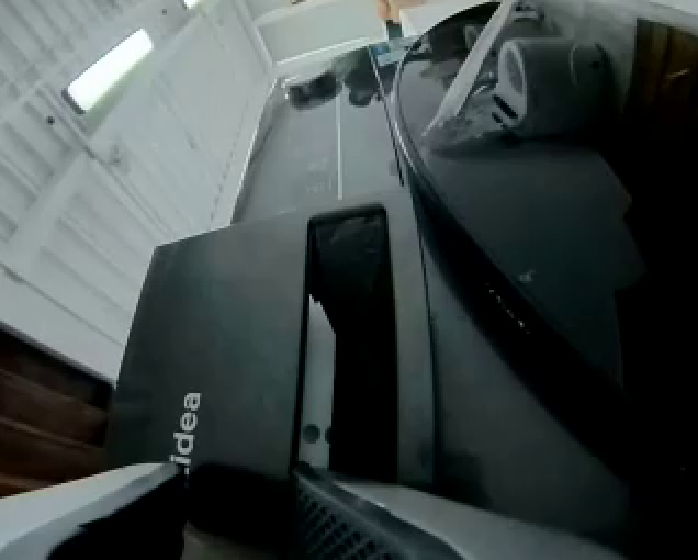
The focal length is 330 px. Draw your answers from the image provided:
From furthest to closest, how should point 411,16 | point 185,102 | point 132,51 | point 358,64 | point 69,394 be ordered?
point 185,102, point 411,16, point 132,51, point 69,394, point 358,64

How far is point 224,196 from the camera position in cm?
396.2

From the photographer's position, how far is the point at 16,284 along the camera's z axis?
108.7 centimetres

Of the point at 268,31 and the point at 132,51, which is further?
the point at 268,31

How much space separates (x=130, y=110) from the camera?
7.025 feet

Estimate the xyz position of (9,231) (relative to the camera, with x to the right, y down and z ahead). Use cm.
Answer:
(-185.1, -32.1, 122.6)

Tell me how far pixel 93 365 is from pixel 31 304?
0.545 metres

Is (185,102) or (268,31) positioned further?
(268,31)

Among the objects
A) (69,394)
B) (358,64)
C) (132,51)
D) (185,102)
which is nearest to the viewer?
(358,64)

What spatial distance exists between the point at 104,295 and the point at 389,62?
2387mm

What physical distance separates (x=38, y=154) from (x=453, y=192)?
244.8 centimetres

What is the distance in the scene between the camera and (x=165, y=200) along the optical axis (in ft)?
9.062

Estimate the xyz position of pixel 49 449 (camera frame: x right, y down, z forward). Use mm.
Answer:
(-1376, 835, 1042)

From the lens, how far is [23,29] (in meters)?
1.242

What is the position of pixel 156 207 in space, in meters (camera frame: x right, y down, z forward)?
(-1.680, -0.692, 2.623)

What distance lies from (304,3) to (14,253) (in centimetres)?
563.0

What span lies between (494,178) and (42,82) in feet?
8.419

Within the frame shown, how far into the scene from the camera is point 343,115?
304 mm

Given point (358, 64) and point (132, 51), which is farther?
point (132, 51)

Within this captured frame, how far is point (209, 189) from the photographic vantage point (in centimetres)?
362.0

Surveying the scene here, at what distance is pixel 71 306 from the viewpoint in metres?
1.402

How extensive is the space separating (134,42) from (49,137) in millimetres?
1102

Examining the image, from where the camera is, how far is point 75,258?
5.559 ft
